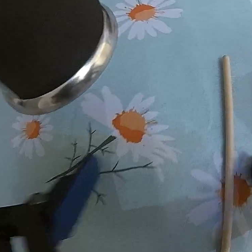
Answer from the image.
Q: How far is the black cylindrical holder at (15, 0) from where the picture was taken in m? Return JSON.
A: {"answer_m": 0.077}
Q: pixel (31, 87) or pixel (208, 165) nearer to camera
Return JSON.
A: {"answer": "pixel (208, 165)"}
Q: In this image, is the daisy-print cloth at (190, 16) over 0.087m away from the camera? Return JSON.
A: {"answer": true}
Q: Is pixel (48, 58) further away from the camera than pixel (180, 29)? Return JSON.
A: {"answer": false}
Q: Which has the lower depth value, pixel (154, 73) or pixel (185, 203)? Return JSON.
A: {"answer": "pixel (185, 203)"}
